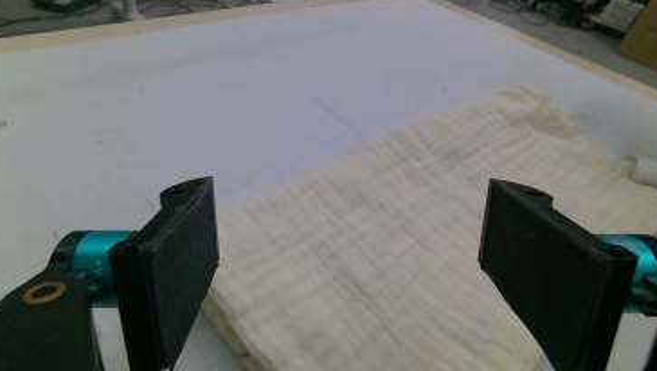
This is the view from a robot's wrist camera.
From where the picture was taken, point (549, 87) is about 39.1 cm away.
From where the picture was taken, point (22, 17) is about 164.6 cm away.
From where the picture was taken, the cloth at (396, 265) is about 19.6 cm away.
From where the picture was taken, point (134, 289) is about 6.4 cm away.
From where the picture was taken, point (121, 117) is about 24.4 cm away.
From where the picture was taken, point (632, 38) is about 251.9 cm away.
